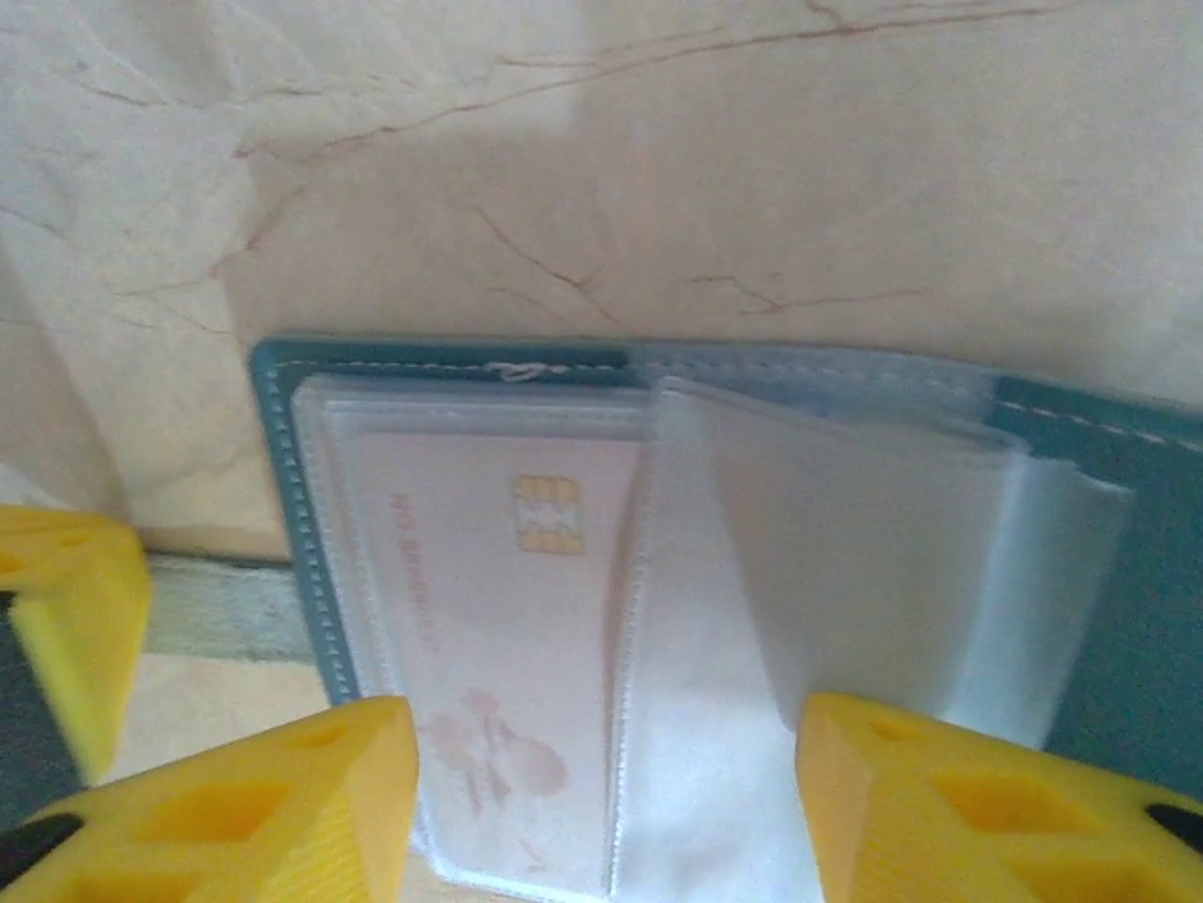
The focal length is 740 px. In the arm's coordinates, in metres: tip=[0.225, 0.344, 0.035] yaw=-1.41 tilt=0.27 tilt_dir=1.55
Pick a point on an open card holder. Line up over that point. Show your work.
Open card holder: at (1109, 621)
Where the gripper would land: (630, 661)
Error right in the picture ~ 0.059 m
Error up in the picture ~ 0.014 m
Picture right, in the arm's axes = (cos(yaw), sin(yaw)) = (cos(-1.41), sin(-1.41)) = (0.160, -0.987)
Picture up, in the arm's axes = (-sin(yaw), cos(yaw)) = (0.987, 0.160)
Move = error right * picture right + error up * picture up = 0.059 * (0.160, -0.987) + 0.014 * (0.987, 0.160) = (0.023, -0.056) m
Goal = tip + move = (0.225, 0.344) + (0.023, -0.056) = (0.248, 0.288) m
Distance to move = sqrt(0.023**2 + (-0.056)**2) = 0.061 m
Lined up before the move (within 0.02 m)? 0.061 >= 0.02, so no
